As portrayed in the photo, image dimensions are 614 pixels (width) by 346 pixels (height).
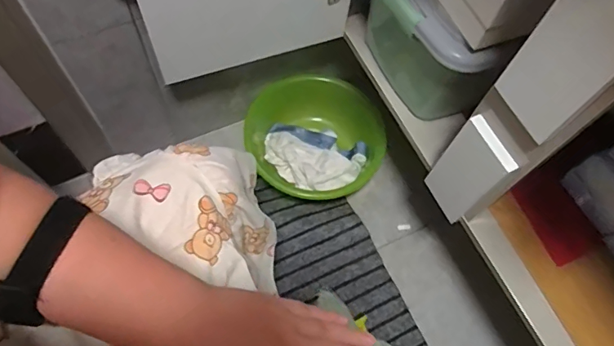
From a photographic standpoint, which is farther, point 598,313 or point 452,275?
point 452,275

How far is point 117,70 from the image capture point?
0.778 m

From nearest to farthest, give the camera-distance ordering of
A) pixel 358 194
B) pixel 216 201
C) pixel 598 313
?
pixel 216 201, pixel 598 313, pixel 358 194

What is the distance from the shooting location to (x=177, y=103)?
35.22 inches

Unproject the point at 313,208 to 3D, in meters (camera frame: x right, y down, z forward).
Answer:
(0.013, 0.074, 0.985)

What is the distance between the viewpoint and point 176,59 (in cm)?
74.8

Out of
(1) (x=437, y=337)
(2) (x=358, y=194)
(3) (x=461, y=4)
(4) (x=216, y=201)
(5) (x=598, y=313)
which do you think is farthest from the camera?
(2) (x=358, y=194)

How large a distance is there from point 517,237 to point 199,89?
23.73 inches

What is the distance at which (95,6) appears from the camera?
2.139 ft

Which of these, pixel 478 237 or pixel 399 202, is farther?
pixel 399 202

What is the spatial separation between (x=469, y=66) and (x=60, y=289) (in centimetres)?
50.9

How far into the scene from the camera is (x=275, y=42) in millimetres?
781

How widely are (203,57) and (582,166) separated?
598 millimetres

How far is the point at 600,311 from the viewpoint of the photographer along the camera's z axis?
26.56 inches

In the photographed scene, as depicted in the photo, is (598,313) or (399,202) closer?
(598,313)

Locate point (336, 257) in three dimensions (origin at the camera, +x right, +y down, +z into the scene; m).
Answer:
(0.060, 0.170, 0.954)

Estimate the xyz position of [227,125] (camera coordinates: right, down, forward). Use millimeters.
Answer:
(-174, -104, 1035)

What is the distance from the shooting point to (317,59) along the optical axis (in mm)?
979

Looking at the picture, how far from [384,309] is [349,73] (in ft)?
1.617

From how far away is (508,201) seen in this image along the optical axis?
0.697 meters

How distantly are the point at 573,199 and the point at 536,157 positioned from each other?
0.256 metres

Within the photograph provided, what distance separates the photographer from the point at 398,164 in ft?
3.334

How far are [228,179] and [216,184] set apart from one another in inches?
0.75
